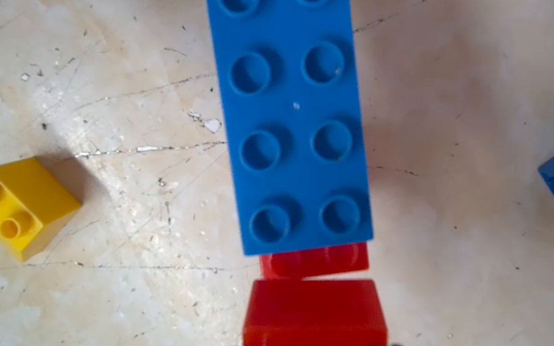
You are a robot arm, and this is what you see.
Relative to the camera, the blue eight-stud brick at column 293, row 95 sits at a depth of 91 mm.
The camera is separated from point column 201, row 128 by 193 mm.
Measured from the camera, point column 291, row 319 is 92 mm away.
